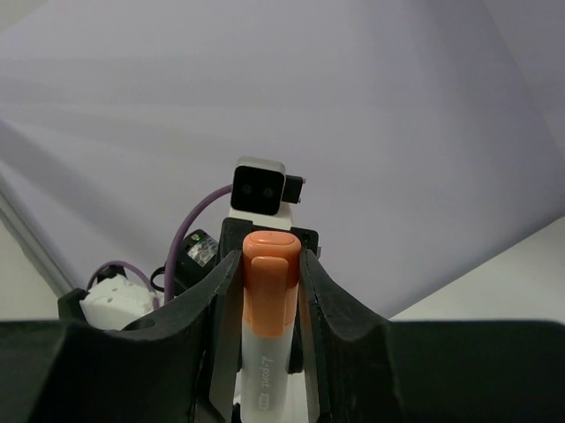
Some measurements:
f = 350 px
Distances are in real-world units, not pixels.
Straight-line distance, pixel <500, 303> to pixel <117, 123>: 80.8 centimetres.
Of the two, pixel <237, 338> and pixel <350, 224>, the farther is pixel <350, 224>.
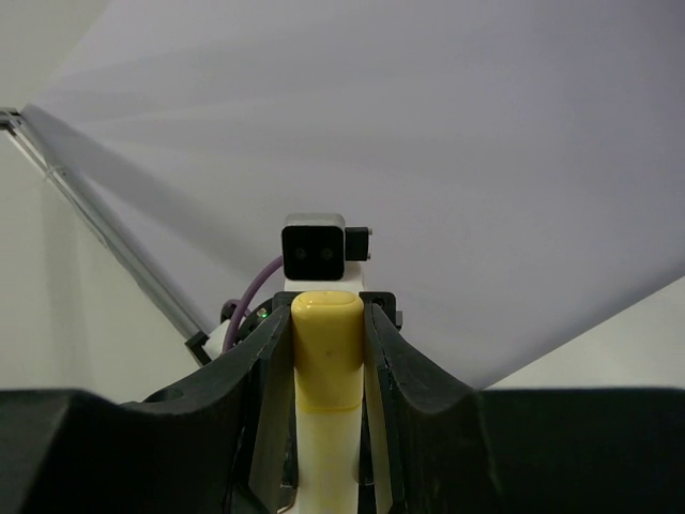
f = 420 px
Straight-line distance, pixel <310, 418> to pixel <575, 291>: 67.9 centimetres.
Of the two, pixel <575, 291> and pixel <508, 41>, the farther is pixel <575, 291>.
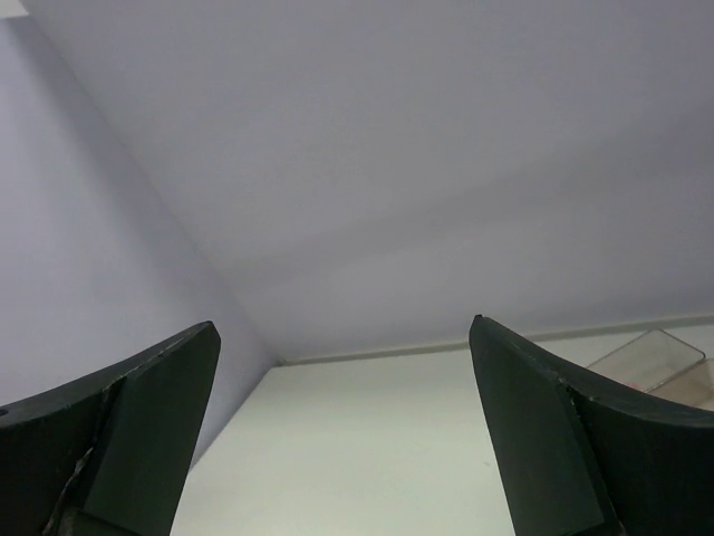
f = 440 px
Straight-line distance, pixel <536, 191> to pixel <184, 83>: 65.3 centimetres.
Of the two, pixel <536, 191> and pixel <114, 409>, the farther is pixel <536, 191>.
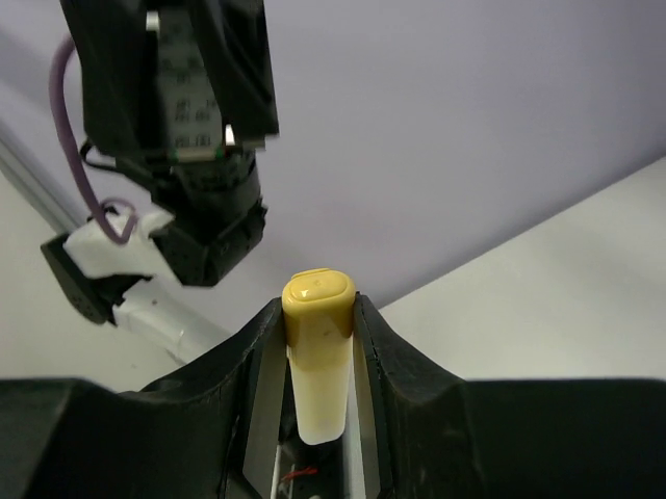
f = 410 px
Straight-line distance, pixel <542, 17> to pixel <129, 120>: 64.4 centimetres.
Of the two, pixel <4, 165> and pixel <274, 453>, the farther is pixel <4, 165>.
